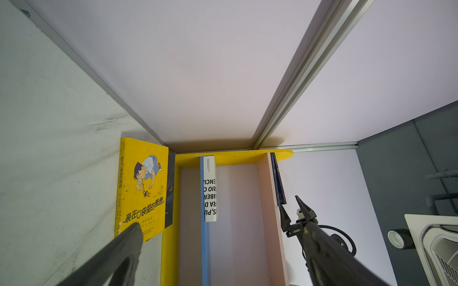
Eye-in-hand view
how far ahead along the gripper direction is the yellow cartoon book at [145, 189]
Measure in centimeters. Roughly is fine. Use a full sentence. Depth-wise, along the approach, the yellow cartoon book at [145, 189] lies in front of the fingers by 23 centimeters.
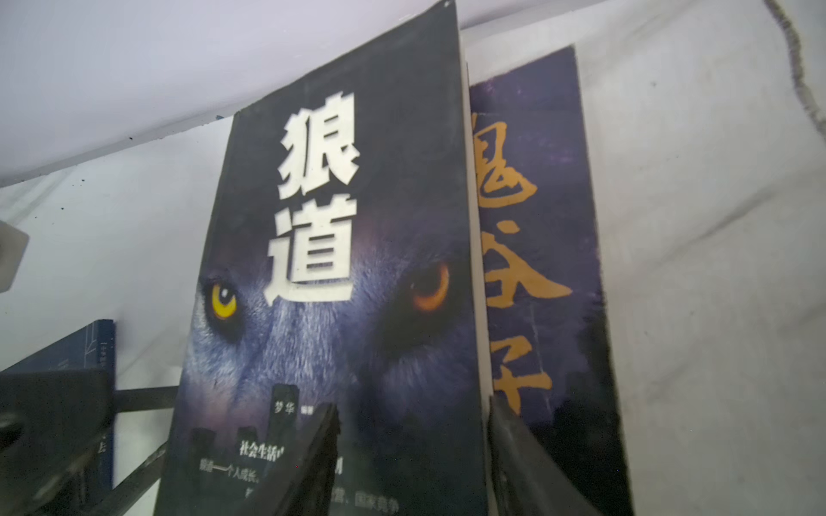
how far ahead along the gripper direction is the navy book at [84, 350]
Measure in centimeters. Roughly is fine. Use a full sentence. Depth-wise, along the approach, the navy book at [84, 350] lies in front of the fingers by 9 centimeters.
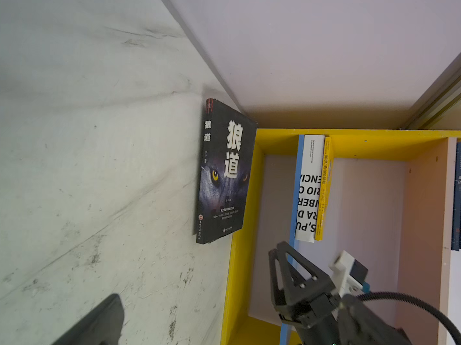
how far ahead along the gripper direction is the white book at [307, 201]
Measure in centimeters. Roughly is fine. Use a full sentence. Depth-wise, along the approach, the white book at [307, 201] lies in front of the fingers by 34 centimeters.
